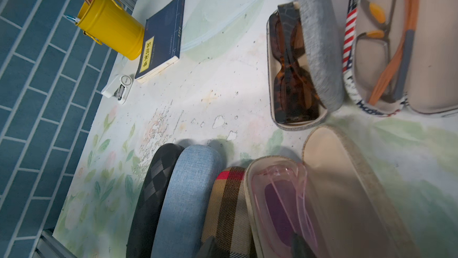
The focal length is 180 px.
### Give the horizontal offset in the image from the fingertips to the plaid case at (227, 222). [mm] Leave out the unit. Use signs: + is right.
-25

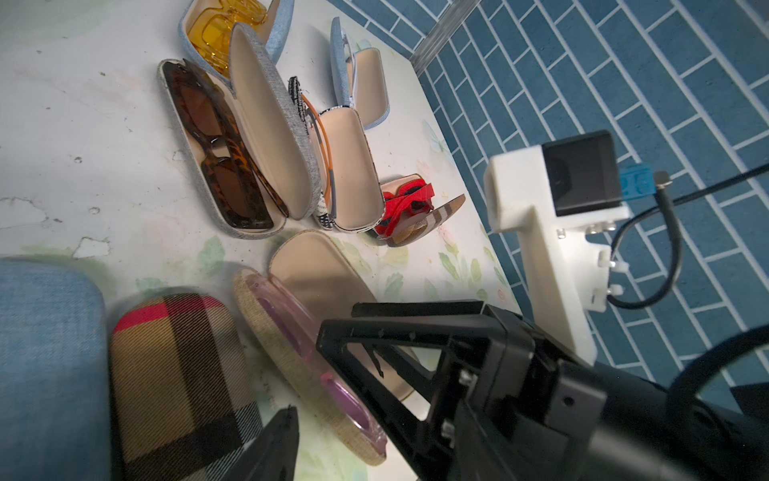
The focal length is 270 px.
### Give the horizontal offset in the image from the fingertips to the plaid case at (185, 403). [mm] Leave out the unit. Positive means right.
-99

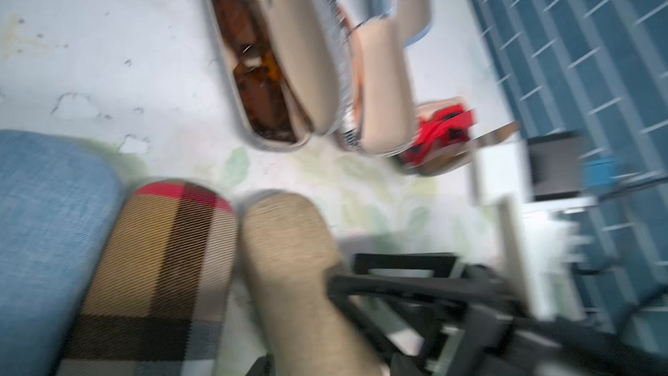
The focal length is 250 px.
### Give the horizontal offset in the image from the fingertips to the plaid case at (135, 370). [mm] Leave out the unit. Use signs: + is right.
-86

